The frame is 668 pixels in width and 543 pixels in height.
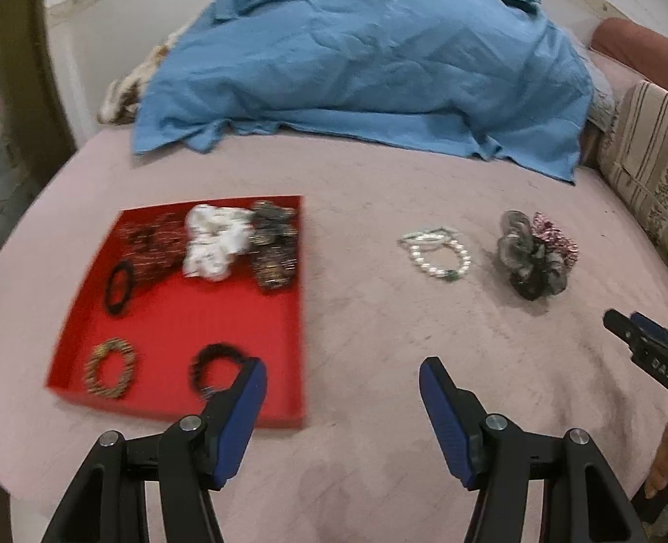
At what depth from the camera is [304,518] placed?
15.1 centimetres

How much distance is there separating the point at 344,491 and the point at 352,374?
0.308 feet

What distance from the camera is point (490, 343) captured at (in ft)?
0.812

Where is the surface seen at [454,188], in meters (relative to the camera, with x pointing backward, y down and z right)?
(-0.411, -0.125, 0.178)

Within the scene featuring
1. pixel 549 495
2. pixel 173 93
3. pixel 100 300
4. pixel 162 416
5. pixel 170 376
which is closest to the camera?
pixel 549 495

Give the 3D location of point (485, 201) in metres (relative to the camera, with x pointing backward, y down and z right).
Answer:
(-0.396, -0.106, 0.224)

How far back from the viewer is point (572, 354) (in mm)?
233

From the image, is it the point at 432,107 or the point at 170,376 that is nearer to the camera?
the point at 170,376

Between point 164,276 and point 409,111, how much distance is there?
497 millimetres

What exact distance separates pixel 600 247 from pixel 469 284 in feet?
0.993

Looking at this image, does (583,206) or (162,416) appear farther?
(583,206)

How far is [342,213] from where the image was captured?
0.360 m

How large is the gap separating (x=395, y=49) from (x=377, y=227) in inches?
14.08

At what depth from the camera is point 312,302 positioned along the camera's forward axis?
10.79 inches

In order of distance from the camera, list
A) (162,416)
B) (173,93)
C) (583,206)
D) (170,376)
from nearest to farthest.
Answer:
(162,416) → (170,376) → (583,206) → (173,93)

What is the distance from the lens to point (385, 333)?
0.839 ft

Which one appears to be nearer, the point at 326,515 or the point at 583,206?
the point at 326,515

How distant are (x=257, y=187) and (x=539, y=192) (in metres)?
0.472

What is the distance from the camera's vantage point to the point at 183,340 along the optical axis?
23.4cm

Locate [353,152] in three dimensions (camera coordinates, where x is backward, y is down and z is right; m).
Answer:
(-0.467, -0.196, 0.030)

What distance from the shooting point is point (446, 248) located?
13.01 inches

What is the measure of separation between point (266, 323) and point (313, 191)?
0.206m

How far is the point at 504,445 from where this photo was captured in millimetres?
58
